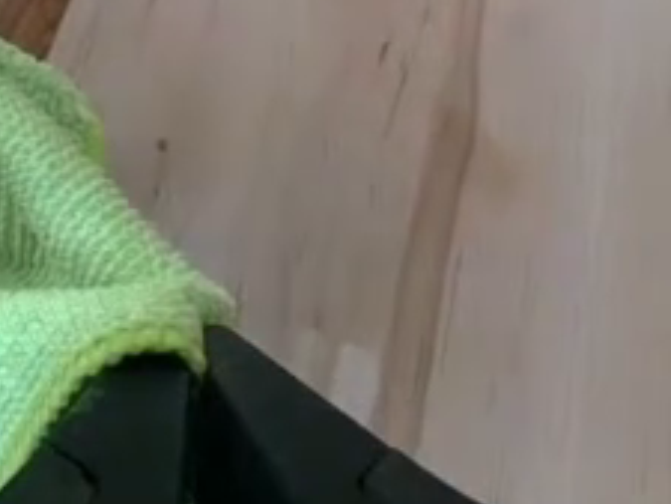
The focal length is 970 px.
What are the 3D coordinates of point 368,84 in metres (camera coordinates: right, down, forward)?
(0.007, -0.039, 0.230)

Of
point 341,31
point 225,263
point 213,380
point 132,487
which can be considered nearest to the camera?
point 132,487

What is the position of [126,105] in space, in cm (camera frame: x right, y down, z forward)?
(-4.5, -3.2, 20.6)

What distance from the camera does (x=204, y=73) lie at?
21.6 cm

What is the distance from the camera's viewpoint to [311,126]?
8.69 inches

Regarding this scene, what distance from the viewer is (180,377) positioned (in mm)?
88

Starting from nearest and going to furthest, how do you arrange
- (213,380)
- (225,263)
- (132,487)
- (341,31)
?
(132,487) → (213,380) → (225,263) → (341,31)

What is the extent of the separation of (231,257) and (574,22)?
114 mm

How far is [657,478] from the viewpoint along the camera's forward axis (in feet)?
0.72

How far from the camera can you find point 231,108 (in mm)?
215

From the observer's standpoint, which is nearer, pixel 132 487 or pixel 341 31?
pixel 132 487

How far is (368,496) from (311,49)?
0.563 ft

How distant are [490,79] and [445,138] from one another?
2.2 cm

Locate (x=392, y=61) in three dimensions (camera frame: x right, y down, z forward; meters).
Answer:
(0.012, -0.045, 0.235)

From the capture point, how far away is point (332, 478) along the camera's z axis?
72 mm

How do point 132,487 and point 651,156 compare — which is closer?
point 132,487

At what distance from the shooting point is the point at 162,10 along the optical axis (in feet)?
0.71

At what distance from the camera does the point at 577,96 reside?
0.25m

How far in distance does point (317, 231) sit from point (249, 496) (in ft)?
0.44

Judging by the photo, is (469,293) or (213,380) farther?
(469,293)

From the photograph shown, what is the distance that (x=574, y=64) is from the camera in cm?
25.4

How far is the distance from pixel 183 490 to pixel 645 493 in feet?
0.55

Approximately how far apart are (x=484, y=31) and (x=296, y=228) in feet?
0.25
